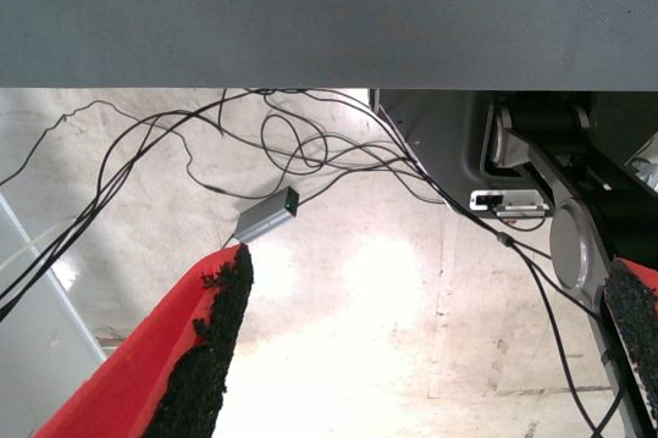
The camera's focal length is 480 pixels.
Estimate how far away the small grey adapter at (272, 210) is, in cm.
149.6
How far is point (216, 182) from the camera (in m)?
1.431
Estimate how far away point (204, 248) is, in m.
1.604
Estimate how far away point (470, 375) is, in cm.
217.7
